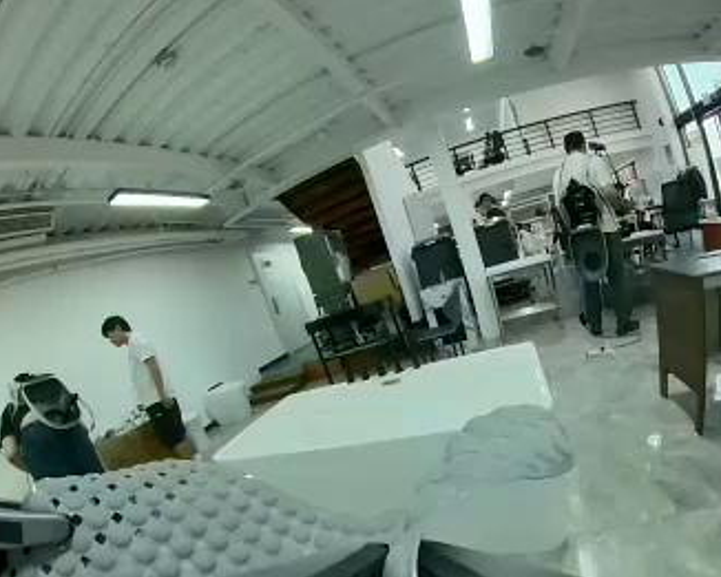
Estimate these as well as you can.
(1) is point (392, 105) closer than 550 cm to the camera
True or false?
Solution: True.
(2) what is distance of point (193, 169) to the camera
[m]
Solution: About 3.22 m.
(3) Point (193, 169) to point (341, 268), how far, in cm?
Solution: About 219 cm.
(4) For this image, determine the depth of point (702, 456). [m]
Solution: About 0.85 m.
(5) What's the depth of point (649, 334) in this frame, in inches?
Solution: About 88 in.
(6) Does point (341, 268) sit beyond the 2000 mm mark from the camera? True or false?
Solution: True.
